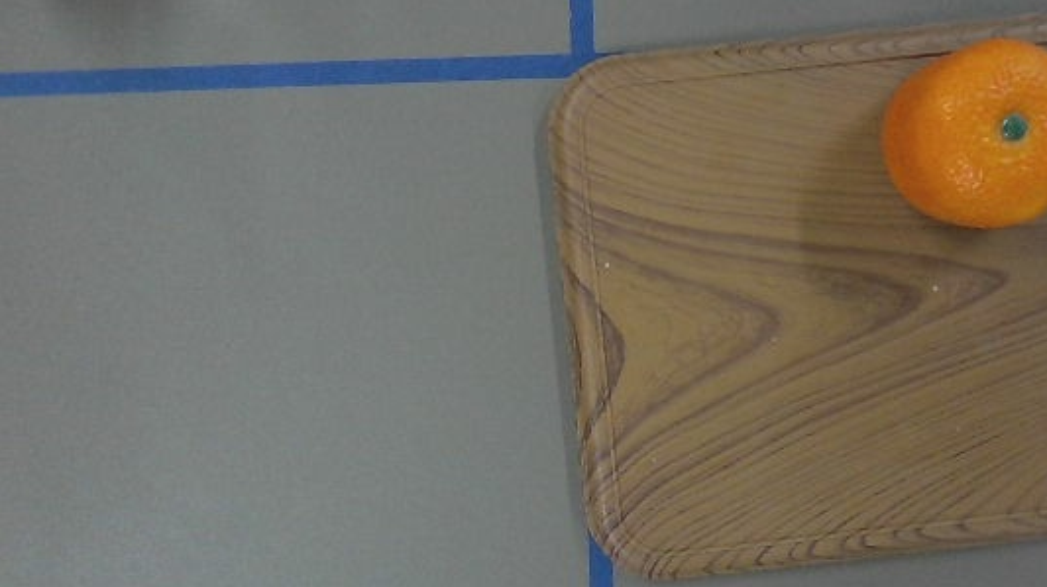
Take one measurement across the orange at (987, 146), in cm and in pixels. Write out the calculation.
Physical size ≈ 6.7 cm
Edge pixels: (987, 40), (987, 226)
Size in the image = 226 - 40 = 186 px
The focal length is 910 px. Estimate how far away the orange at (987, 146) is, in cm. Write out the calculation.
Distance = focal length * physical size / size in the image = 910 * 6.7 / 186 = 32.8 cm
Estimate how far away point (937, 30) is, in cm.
36.9
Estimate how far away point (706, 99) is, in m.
0.363
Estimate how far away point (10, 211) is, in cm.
37.3
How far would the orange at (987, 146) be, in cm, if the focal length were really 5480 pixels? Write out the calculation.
Distance = focal length * physical size / size in the image = 5480 * 6.7 / 186 = 197.4 cm
